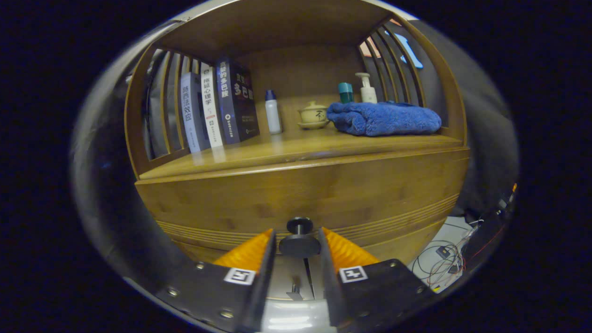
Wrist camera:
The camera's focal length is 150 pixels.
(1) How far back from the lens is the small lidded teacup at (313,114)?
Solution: Approximately 35.6 cm.
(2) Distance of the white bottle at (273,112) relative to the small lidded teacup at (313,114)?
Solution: Approximately 10.3 cm.
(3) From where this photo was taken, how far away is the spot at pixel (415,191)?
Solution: Approximately 14.4 cm.
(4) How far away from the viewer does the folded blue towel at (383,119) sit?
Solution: Approximately 16.7 cm.
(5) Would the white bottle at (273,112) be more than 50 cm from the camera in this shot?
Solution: No.
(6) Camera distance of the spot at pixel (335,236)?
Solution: Approximately 11.9 cm.
